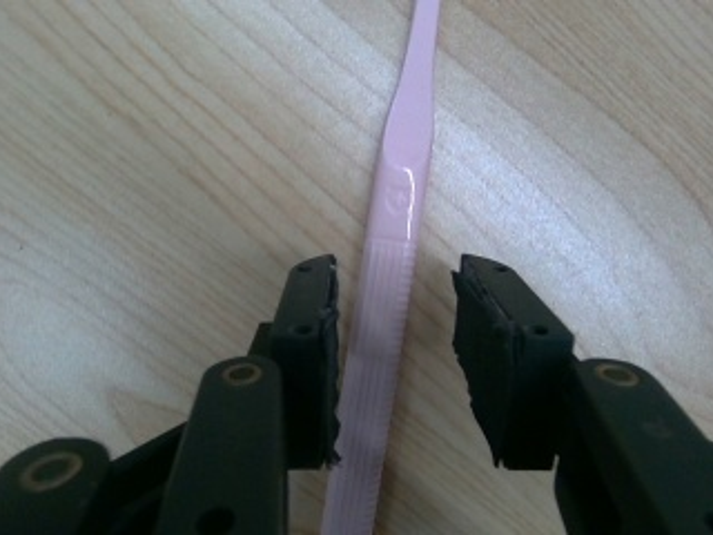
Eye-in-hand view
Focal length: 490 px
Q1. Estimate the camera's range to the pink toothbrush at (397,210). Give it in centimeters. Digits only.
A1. 12.1

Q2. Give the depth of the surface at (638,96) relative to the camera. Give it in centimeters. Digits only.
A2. 11.7

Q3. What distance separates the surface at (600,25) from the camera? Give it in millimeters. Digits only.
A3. 116

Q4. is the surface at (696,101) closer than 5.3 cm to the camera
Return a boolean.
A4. false

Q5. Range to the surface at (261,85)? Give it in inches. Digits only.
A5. 4.7

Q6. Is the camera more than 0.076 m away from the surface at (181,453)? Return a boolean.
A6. false

